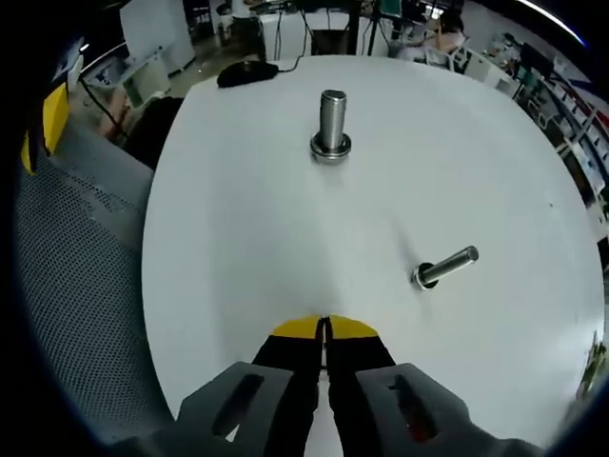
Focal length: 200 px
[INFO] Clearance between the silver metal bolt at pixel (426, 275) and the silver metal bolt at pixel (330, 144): 10.5 cm
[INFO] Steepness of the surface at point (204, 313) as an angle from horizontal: 0 degrees
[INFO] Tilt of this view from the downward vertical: 25 degrees
